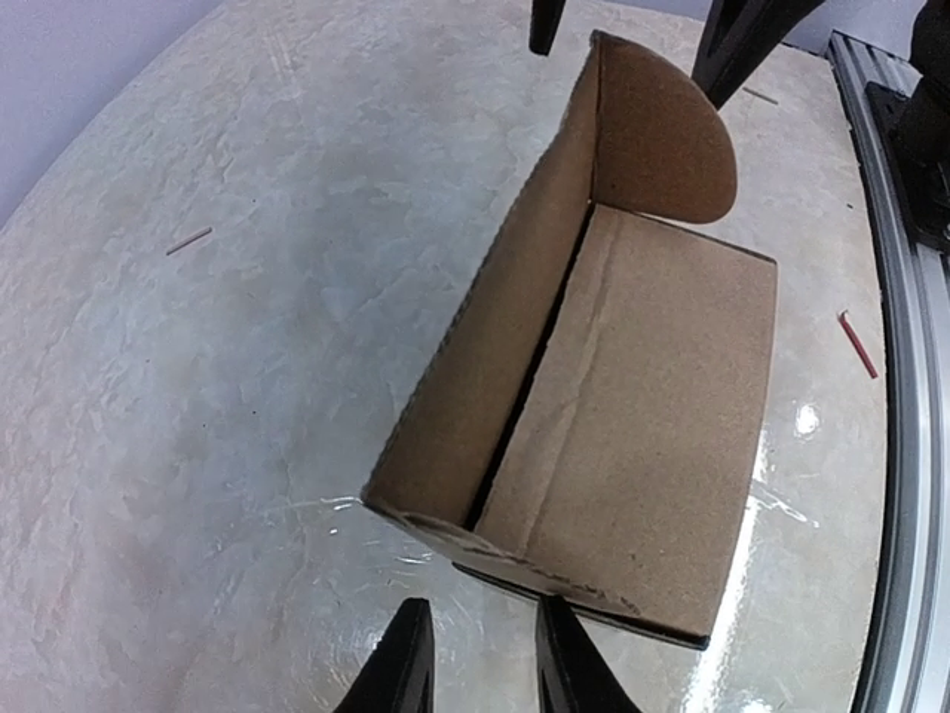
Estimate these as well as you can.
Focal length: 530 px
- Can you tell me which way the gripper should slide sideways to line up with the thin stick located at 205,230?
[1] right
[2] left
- 2
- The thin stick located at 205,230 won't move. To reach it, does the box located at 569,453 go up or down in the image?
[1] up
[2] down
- 1
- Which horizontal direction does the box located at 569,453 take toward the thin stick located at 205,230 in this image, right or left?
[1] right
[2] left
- 2
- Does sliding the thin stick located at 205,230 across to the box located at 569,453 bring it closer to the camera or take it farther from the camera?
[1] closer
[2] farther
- 1
